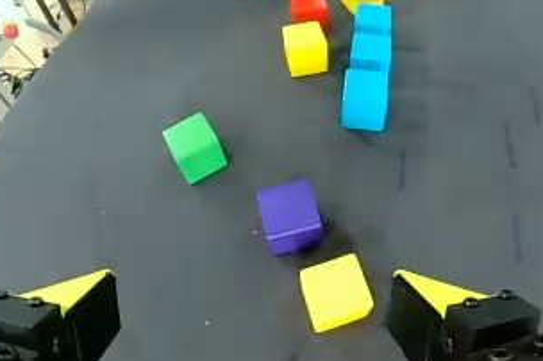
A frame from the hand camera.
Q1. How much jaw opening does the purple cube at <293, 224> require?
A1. Around 3.0 cm, I'd say.

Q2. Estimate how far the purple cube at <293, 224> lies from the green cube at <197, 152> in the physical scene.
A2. Just about 7.9 cm.

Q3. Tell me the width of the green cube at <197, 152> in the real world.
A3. About 2.9 cm.

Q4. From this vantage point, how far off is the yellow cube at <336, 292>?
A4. Somewhere near 17.1 cm.

